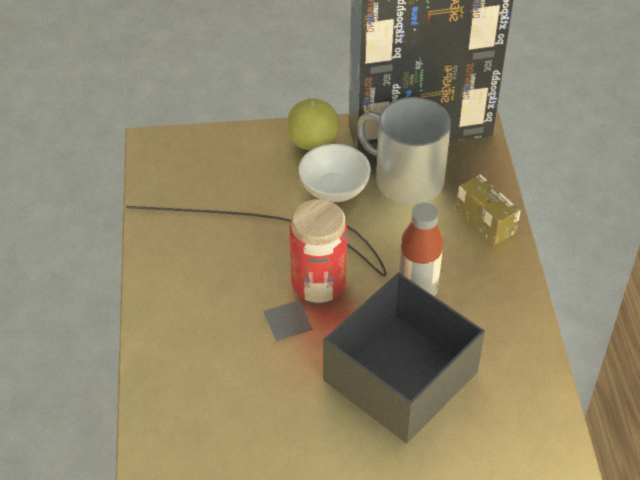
**Where along the depth axis is the box at x=487, y=209, counting from the camera?
A. 145 cm
B. 273 cm
C. 41 cm
D. 77 cm**
A. 145 cm

**I'd like to know which is nearer the camera: the bowl at x=334, y=172 or the bottle at x=422, y=248.
A. the bowl
B. the bottle**
B. the bottle

**Let me know the depth of the point at x=436, y=191.
A. 382 cm
B. 605 cm
C. 152 cm
D. 241 cm**
C. 152 cm

**The point at x=469, y=130 and the point at x=252, y=90: which one is nearer to the camera?
A. the point at x=252, y=90
B. the point at x=469, y=130**
B. the point at x=469, y=130

